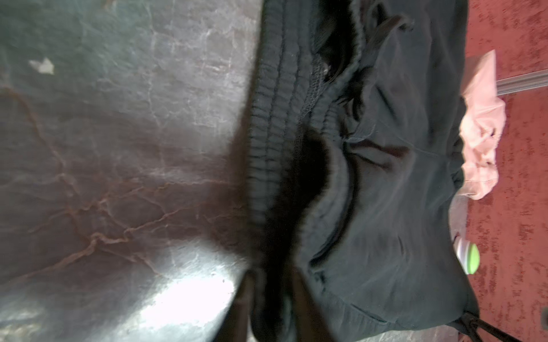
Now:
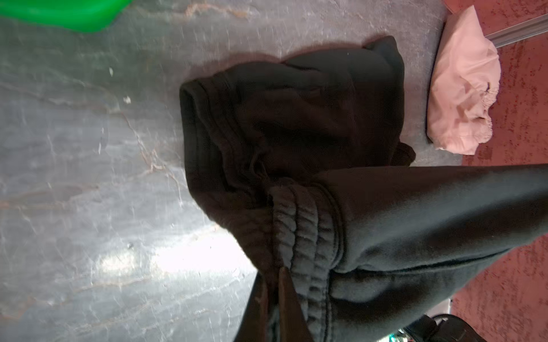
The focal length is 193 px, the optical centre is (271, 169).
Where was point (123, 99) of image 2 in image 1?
[30, 63]
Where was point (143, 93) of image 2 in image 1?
[97, 60]
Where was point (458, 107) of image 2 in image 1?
[474, 150]
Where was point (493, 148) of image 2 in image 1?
[494, 194]
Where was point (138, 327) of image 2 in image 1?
out of view
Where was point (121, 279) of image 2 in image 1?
out of view
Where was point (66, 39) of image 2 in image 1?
out of view
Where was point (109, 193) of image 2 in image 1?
out of view
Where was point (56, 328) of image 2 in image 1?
out of view
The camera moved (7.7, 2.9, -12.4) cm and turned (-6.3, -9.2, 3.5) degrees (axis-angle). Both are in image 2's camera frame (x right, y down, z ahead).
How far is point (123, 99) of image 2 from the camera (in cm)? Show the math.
Match in image 1: (30, 63)
Lens distortion: small, but non-square pixels can throw off triangulation
Estimated depth ≈ 21.2 cm
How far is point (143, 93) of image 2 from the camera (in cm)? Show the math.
Match in image 1: (97, 60)
Lens distortion: small, but non-square pixels can throw off triangulation
Estimated depth ≈ 22.0 cm
